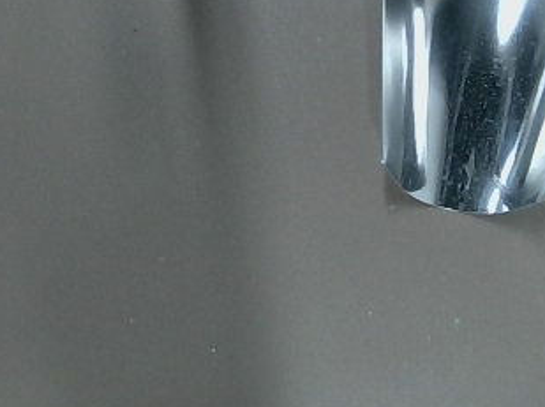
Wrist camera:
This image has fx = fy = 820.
The distance between the lens and the spot at (203, 164) is 34.4 centimetres.
The straight-line distance between the spot at (341, 150) and the spot at (291, 32) is 5.4 centimetres.
The spot at (251, 67) appears at a camera distance of 34.2 centimetres.
The camera is separated from the spot at (291, 32) by 34.1 centimetres.
The vector from the spot at (193, 133) to the spot at (6, 370) has a length of 12.5 centimetres.
Between the spot at (203, 164) and the spot at (196, 353), the distance is 7.8 centimetres.
